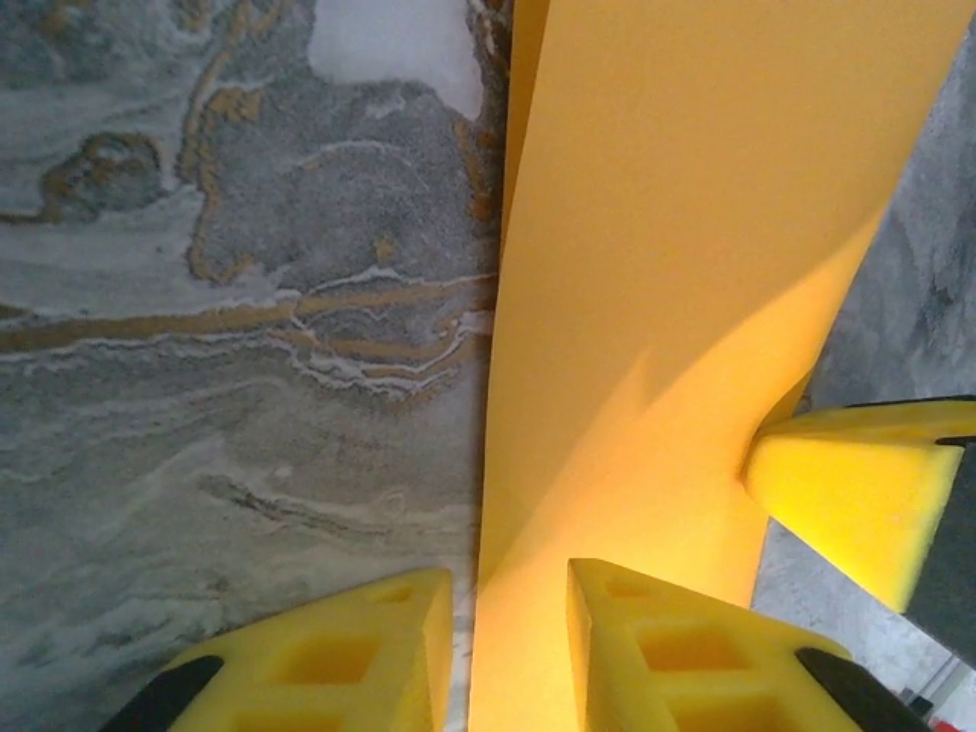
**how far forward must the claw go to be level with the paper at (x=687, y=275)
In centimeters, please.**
Approximately 3.4 cm.

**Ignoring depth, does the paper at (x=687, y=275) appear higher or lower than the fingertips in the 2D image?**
Higher.

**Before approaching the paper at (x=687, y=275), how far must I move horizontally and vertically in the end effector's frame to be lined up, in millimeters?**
Right 32 mm and up 41 mm.

